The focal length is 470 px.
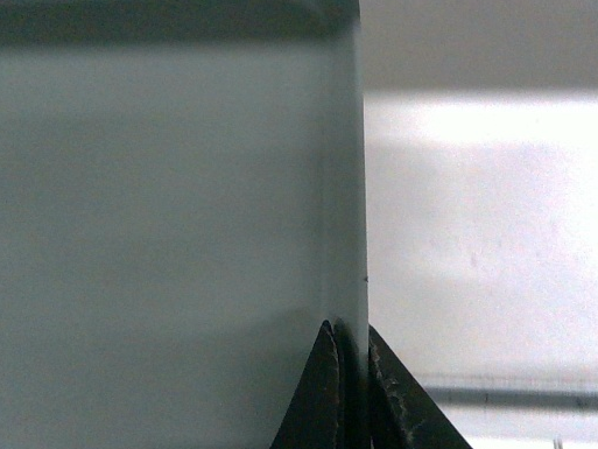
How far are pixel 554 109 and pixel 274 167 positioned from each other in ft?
0.570

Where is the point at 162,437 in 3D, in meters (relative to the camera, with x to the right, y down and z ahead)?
(-0.030, 0.047, 0.101)

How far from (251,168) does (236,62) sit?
4.0 centimetres

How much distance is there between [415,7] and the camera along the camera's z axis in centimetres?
27.4

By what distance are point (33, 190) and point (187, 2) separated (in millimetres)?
81

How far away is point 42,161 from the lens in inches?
5.30

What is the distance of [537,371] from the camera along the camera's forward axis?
194mm

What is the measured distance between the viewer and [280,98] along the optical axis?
0.140 meters

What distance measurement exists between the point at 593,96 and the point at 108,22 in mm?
226

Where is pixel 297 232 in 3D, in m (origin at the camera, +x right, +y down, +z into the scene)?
(0.000, 0.002, 0.120)

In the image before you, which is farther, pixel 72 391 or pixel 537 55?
pixel 537 55

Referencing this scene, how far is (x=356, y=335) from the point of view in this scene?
0.093 metres

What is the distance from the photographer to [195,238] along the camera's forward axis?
121 millimetres

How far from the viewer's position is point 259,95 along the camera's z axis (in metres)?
0.141

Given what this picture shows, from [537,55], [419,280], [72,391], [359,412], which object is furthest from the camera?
[537,55]

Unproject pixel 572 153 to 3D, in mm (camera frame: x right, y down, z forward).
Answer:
(129, -33, 219)

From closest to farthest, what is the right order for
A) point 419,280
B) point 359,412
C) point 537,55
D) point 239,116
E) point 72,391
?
point 359,412, point 72,391, point 239,116, point 419,280, point 537,55

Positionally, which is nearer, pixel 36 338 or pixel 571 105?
pixel 36 338

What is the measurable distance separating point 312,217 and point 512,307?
129 millimetres

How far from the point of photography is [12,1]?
0.165 metres

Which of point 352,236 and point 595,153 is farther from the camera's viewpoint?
point 595,153

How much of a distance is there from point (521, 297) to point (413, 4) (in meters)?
0.179

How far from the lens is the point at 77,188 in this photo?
13.0 cm
